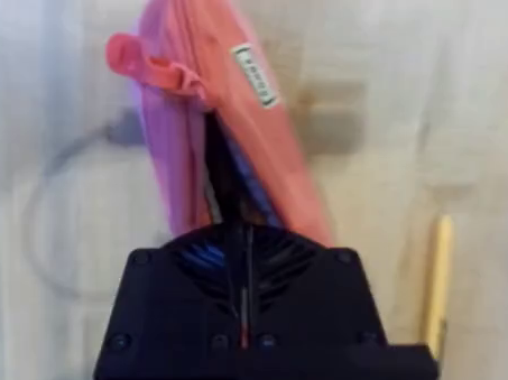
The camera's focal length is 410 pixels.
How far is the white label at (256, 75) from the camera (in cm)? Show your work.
True size ~ 3.6 cm
Edge pixels: (239, 46), (274, 105)
Size in the image = sqrt((274 - 239)**2 + (105 - 46)**2) = 69 px
Distance = focal length * true size / size in the image = 410 * 3.6 / 69 = 21.4 cm
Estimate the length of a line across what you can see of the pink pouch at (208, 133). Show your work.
True size ~ 7.6 cm
Edge pixels: (152, 155), (283, 106)
Size in the image = sqrt((283 - 152)**2 + (155 - 106)**2) = 140 px
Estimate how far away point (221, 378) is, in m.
0.112
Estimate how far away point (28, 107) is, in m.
0.260
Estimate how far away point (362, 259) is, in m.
0.301
